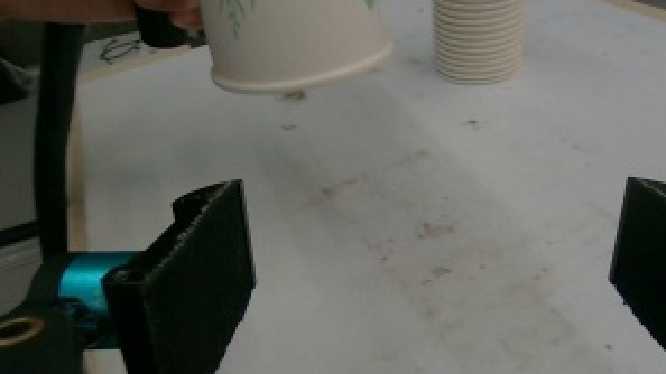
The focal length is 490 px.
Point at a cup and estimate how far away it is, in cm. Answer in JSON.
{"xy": [297, 36], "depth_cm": 15.1}
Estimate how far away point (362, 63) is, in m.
0.160
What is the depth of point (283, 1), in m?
0.145
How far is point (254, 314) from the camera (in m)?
0.235
